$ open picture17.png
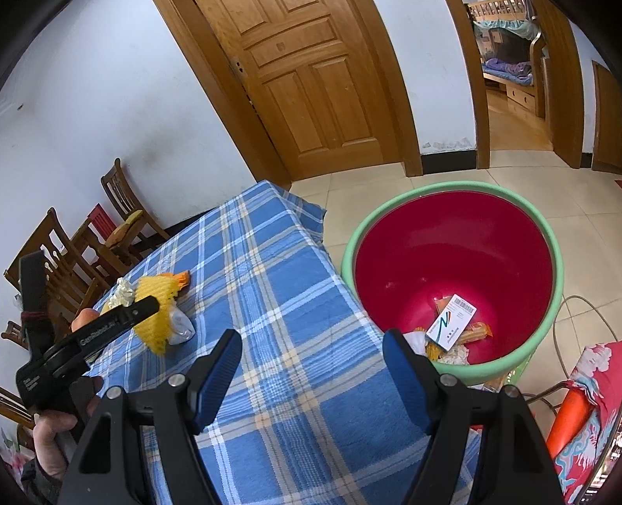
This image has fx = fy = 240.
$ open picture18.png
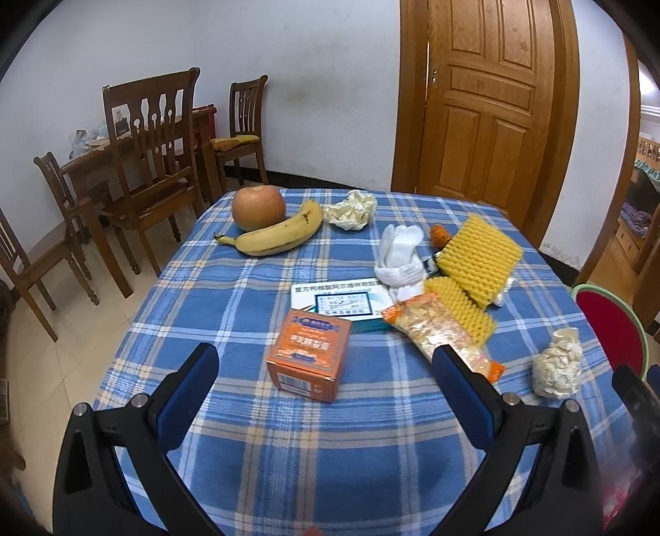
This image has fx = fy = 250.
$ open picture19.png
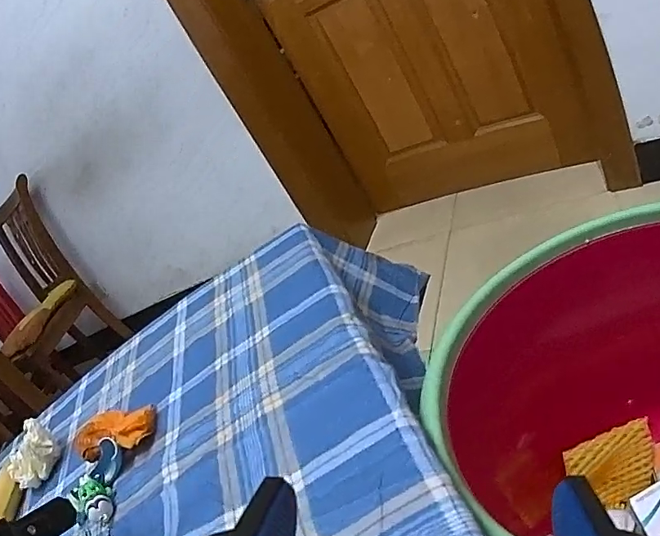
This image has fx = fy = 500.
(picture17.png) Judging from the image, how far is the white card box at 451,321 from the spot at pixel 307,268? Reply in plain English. That's roughly 10.1 inches.
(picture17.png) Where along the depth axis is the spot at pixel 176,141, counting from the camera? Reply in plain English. Approximately 49.4 inches.
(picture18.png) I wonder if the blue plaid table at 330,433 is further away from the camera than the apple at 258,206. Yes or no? No
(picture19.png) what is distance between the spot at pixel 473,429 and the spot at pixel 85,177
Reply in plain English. Close to 70.3 inches.
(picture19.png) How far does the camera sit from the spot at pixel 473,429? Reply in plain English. 10.8 inches or so.
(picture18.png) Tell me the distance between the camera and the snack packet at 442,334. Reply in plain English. Maybe 6.9 inches.
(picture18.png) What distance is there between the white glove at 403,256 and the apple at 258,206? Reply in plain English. About 7.4 inches, straight-line.
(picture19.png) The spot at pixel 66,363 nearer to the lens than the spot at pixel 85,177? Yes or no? No
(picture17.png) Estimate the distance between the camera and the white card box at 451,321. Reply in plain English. That's 12.5 inches.
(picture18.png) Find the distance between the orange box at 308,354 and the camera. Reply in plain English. Around 5.8 inches.
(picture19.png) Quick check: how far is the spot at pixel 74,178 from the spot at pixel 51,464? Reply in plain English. Straight line: 61.9 inches.
